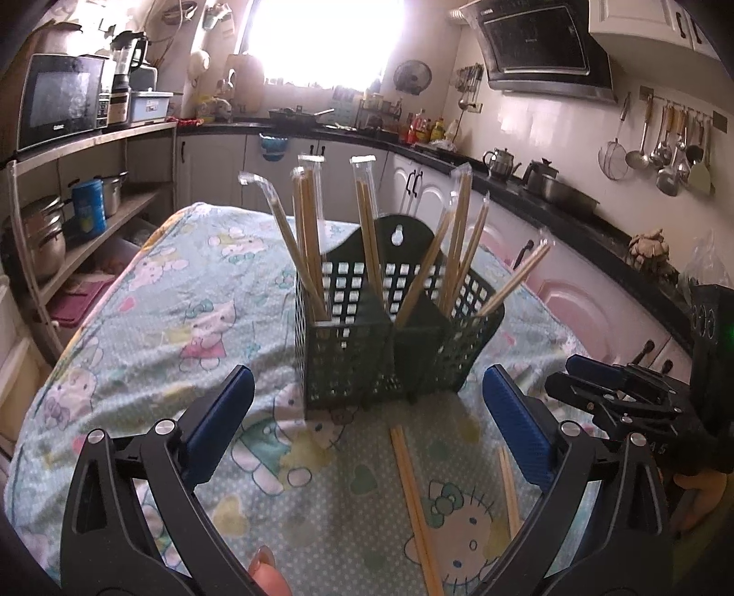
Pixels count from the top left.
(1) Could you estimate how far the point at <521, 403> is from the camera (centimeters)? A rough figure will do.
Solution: It's 8 cm away.
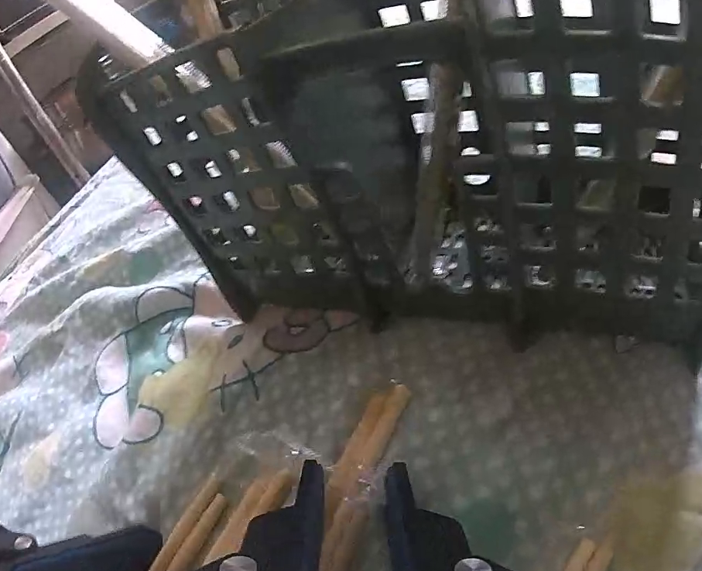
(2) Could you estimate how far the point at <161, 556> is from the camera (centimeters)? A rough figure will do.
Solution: It's 12 cm away.
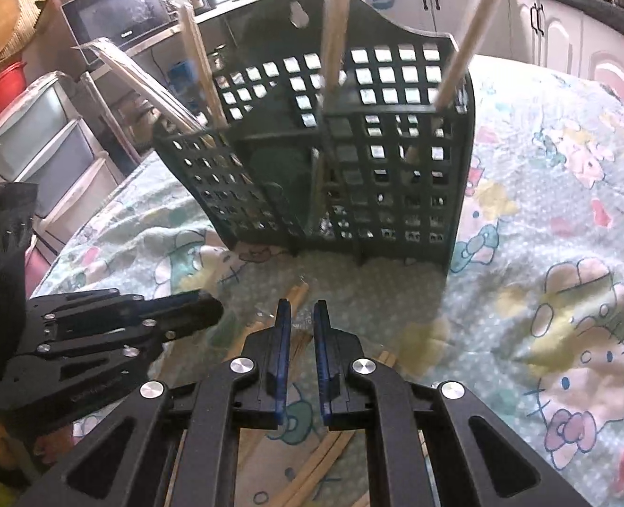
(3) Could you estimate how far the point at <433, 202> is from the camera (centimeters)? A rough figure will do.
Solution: It's 14 cm away.
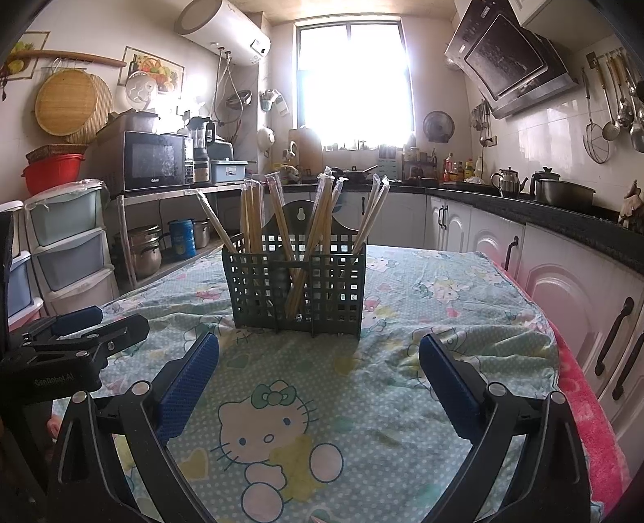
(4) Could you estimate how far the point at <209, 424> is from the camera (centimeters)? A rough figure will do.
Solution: It's 17 cm away.
